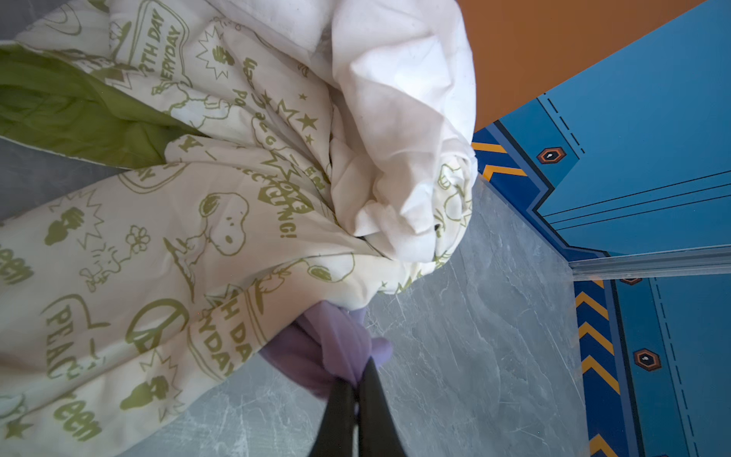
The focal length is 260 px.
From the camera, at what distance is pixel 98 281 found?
15.1 cm

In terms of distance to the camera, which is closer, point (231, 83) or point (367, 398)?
point (367, 398)

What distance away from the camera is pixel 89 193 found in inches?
6.27

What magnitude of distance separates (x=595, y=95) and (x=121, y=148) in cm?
60.2

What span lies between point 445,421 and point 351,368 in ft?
1.18

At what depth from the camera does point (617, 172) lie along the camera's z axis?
20.23 inches

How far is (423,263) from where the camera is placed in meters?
0.17

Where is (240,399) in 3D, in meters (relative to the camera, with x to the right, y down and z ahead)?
(-0.109, 0.139, 0.224)

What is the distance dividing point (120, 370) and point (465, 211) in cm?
21.9

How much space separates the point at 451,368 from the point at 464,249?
0.603 feet

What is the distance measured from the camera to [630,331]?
680mm

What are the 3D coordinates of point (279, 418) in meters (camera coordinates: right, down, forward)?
(-0.080, 0.164, 0.240)

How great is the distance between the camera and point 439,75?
0.17 meters

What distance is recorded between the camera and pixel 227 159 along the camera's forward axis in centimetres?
17.7

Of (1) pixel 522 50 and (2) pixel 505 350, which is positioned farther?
(2) pixel 505 350

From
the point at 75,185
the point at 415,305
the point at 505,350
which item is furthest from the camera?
the point at 505,350

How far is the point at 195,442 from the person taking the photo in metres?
0.20

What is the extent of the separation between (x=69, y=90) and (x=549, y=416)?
2.625ft

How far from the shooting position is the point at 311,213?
6.25 inches

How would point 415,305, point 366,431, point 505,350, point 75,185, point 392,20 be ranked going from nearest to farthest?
point 366,431 < point 392,20 < point 75,185 < point 415,305 < point 505,350

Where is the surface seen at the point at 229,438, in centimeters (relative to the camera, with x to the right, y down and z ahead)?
(-11.3, 16.3, 21.5)

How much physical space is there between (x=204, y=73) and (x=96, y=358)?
0.18 m

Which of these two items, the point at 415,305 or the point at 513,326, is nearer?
the point at 415,305
